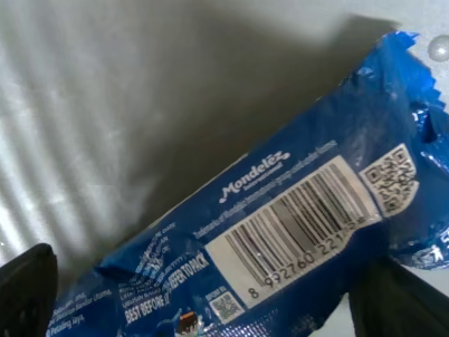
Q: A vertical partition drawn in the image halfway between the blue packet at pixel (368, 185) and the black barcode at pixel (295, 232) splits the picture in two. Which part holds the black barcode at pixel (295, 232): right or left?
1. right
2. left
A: 2.
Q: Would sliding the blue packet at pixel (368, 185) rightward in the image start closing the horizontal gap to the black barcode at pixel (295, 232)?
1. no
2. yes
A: 1.
